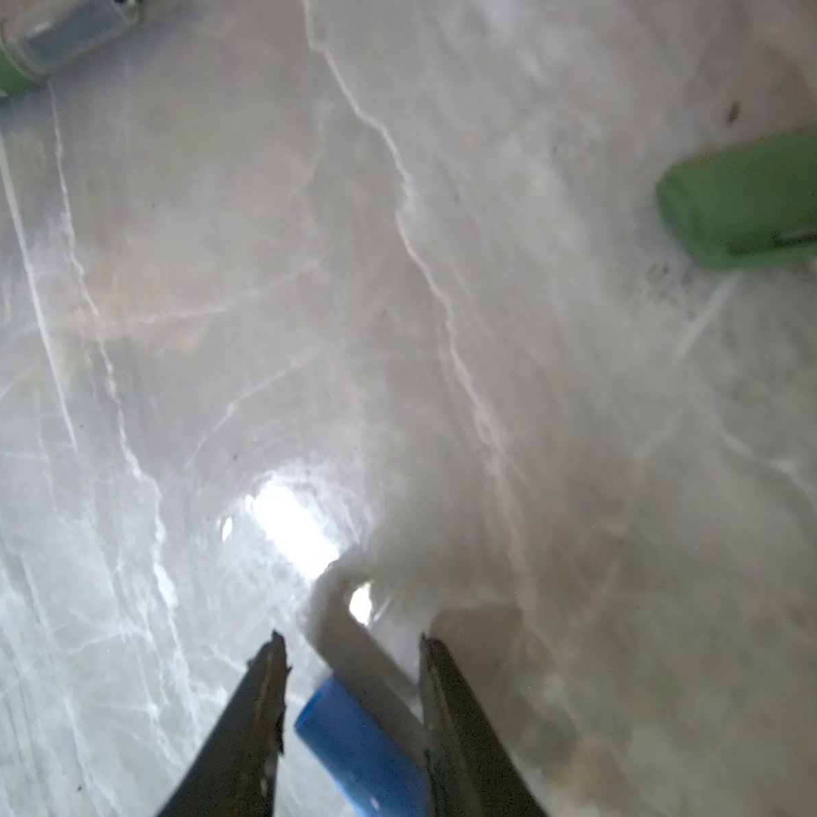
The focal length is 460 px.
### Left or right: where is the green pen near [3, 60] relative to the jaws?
Looks like left.

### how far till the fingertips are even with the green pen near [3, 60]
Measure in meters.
Approx. 0.069 m.

